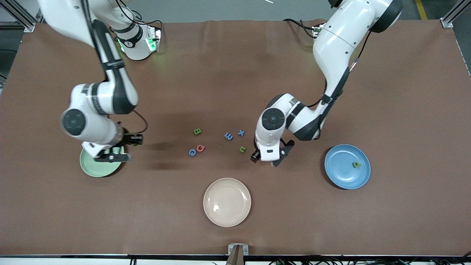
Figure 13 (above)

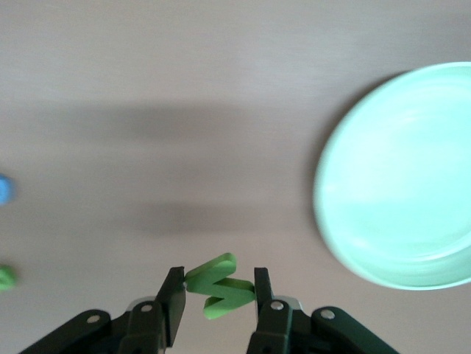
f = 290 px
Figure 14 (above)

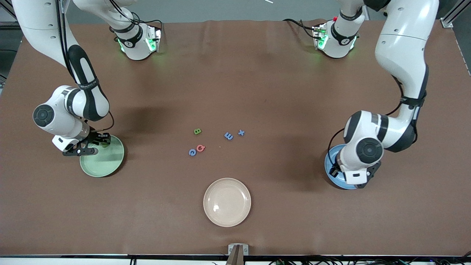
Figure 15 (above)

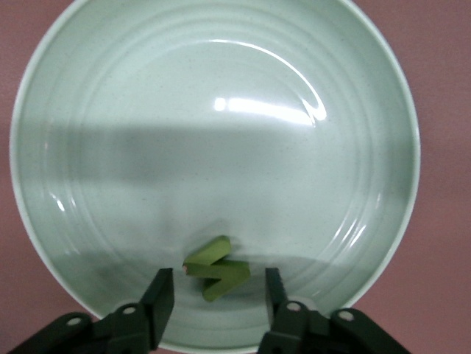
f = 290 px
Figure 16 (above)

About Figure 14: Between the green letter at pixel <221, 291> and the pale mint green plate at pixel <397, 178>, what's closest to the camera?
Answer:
the green letter
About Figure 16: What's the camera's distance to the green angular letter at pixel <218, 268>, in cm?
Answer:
~16.0 cm
